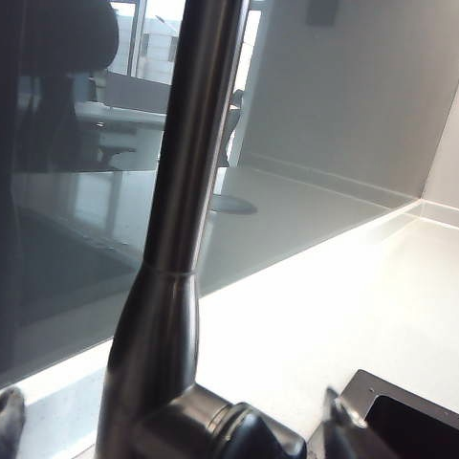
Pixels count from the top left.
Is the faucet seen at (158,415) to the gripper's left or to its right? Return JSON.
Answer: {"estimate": "left"}
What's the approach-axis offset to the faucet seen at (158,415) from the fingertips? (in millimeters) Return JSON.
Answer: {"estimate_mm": 56}
